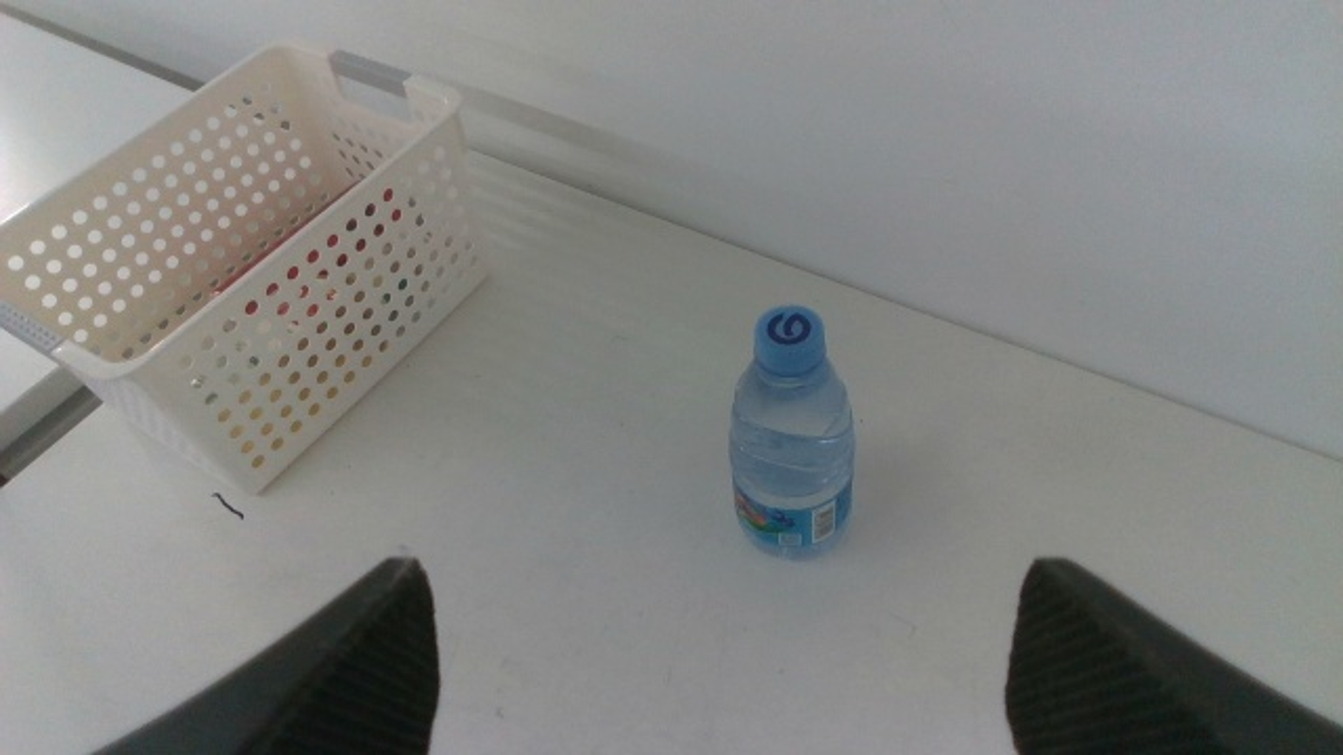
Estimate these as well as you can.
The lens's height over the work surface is 494mm.
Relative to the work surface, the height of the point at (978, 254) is 52mm.
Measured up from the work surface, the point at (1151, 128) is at 173mm.
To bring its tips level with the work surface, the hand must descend 380mm.
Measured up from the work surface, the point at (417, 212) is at 92mm.
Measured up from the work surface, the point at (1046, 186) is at 118mm.
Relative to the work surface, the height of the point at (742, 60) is 144mm.
